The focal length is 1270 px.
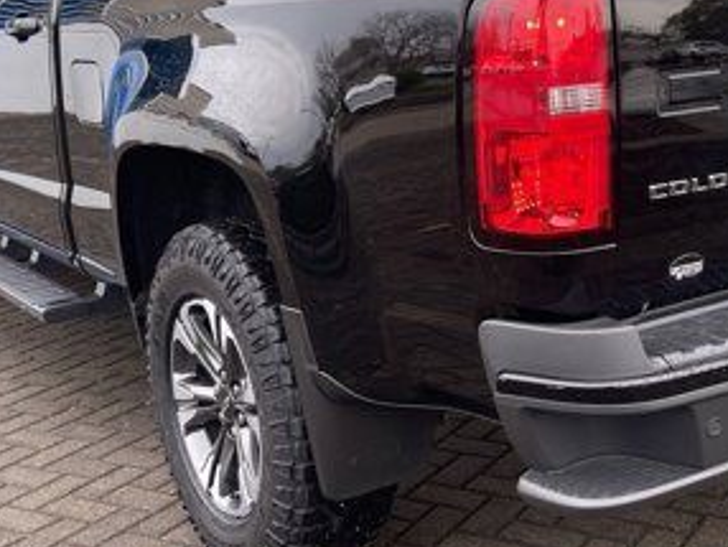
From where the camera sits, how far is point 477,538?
3393mm

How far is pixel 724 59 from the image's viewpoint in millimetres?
2304

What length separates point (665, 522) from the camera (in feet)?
11.0

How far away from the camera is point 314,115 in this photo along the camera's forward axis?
8.58ft

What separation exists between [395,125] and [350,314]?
44 cm

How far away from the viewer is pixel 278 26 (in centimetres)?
274

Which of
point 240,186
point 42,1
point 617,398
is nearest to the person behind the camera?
point 617,398

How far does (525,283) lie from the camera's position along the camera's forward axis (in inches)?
89.5

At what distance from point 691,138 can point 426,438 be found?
0.99 meters

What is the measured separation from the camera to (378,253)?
8.31 ft

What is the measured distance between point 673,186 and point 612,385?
390 mm

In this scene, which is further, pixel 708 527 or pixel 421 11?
pixel 708 527

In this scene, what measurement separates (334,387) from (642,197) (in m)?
0.84

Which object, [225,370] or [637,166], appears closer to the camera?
[637,166]

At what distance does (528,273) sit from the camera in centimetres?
226

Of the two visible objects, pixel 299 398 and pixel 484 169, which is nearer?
pixel 484 169

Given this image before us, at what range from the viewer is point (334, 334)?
8.87ft

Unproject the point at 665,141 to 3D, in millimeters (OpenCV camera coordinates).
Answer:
(547, -240, 2250)

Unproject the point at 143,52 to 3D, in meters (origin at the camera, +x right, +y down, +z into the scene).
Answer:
(-0.56, -0.57, 3.30)

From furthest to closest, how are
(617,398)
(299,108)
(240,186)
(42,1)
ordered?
(42,1) → (240,186) → (299,108) → (617,398)

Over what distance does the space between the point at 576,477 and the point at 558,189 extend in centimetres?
53

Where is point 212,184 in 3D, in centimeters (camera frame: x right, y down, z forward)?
(-38, -23, 329)

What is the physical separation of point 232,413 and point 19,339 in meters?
2.60
